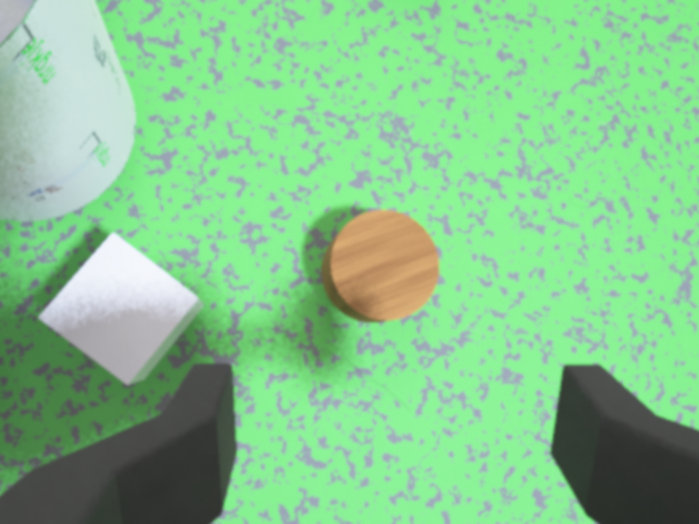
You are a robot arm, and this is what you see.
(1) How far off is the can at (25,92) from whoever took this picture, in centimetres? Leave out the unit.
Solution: 12.9
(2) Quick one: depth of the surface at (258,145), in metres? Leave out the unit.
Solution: 0.227
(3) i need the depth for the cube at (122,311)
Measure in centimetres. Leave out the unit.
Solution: 17.7
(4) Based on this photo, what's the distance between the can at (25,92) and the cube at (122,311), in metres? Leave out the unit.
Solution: 0.072
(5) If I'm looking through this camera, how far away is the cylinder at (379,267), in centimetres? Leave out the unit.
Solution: 20.6
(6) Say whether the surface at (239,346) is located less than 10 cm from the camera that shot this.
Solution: No.
